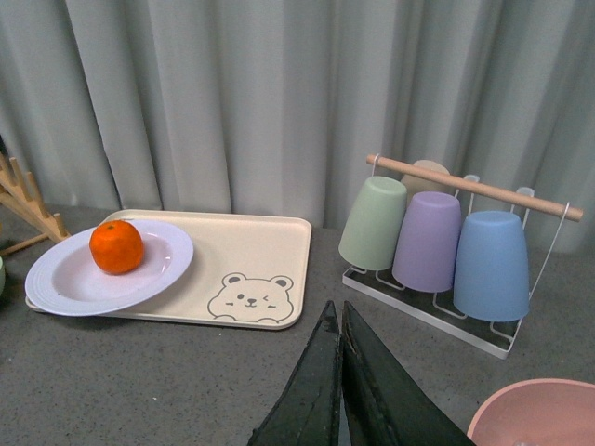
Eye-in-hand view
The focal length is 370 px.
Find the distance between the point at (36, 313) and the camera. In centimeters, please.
Approx. 49.3 cm
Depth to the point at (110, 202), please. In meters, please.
Approx. 0.722 m
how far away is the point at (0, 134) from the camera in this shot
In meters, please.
Approx. 0.680 m
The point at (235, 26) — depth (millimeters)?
Approx. 534 mm
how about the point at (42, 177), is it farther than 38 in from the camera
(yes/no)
No
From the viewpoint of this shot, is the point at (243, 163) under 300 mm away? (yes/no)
No
